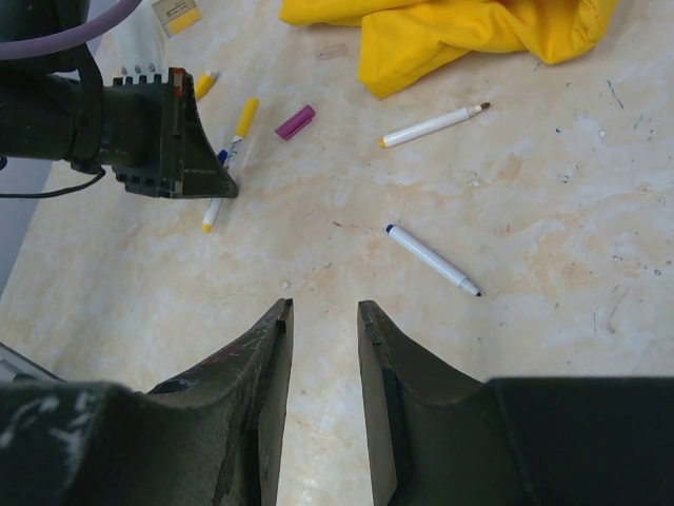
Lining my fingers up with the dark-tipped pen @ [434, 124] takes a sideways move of 79 mm right.
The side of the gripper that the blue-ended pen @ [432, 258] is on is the right.
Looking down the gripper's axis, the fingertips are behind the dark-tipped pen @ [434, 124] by 199 mm.
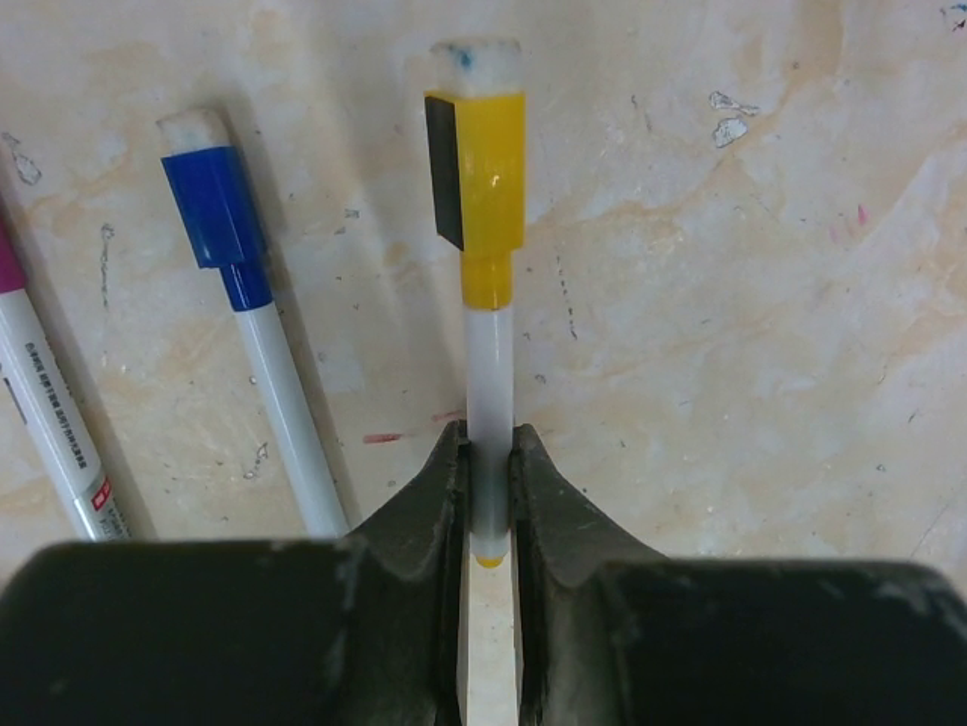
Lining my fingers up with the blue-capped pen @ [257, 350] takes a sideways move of 53 mm left.
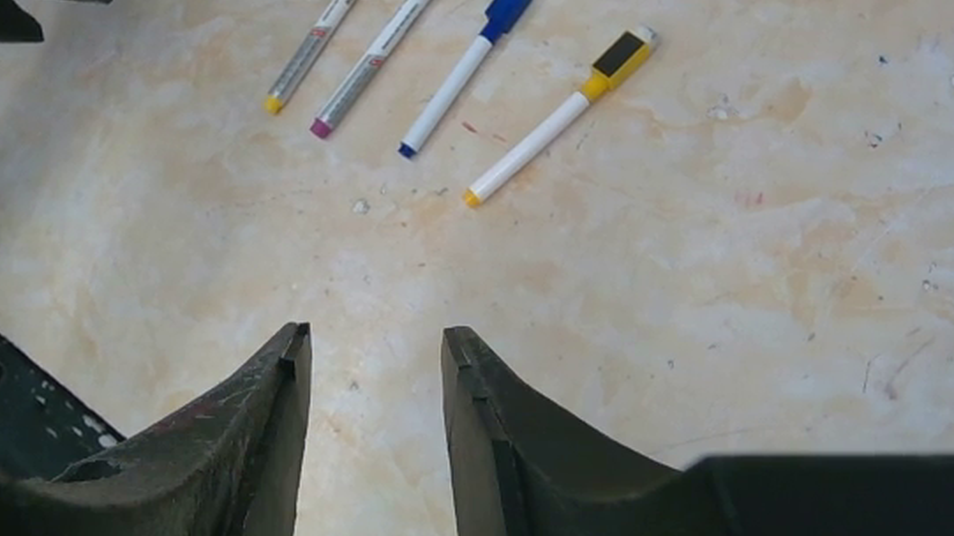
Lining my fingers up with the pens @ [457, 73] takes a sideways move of 36 mm right.
